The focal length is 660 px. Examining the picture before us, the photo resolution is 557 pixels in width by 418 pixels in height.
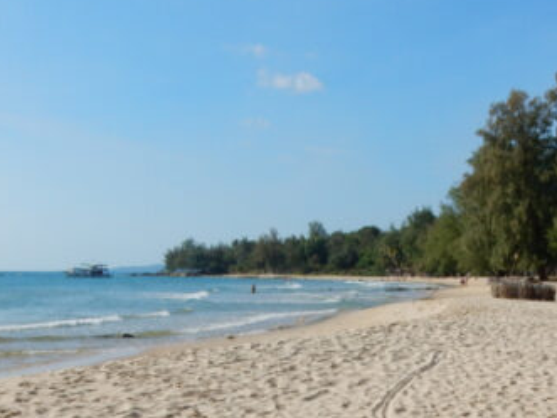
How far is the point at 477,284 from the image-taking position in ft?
213

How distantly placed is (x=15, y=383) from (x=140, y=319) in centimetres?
2179

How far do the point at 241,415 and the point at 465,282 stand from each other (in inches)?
2579

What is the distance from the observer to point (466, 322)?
1909 cm

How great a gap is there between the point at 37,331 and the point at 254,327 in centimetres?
872

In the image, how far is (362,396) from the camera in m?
9.29

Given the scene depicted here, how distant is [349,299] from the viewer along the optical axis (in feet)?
173

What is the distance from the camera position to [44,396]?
367 inches

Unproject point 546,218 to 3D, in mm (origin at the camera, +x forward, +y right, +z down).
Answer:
(59190, 23950, 970)

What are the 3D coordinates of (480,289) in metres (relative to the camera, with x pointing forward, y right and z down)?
(51.56, 15.90, 6.40)

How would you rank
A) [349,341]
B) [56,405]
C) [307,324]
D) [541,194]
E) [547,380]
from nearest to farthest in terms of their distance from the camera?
[56,405] → [547,380] → [349,341] → [307,324] → [541,194]

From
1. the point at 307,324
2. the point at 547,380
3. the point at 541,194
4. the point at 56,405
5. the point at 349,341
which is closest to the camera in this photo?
the point at 56,405

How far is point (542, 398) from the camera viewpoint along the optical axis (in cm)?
915

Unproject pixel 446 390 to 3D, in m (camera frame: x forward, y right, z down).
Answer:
(9.71, 2.53, 2.73)

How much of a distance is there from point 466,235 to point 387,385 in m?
56.3

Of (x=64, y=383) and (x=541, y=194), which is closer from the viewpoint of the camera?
(x=64, y=383)

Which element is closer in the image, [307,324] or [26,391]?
[26,391]

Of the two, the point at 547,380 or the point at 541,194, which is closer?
the point at 547,380

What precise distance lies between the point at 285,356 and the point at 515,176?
49.8 m

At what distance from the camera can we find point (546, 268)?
66435mm

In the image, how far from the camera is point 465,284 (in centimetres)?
6778

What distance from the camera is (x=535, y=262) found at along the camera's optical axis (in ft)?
198

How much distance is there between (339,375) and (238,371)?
181 centimetres
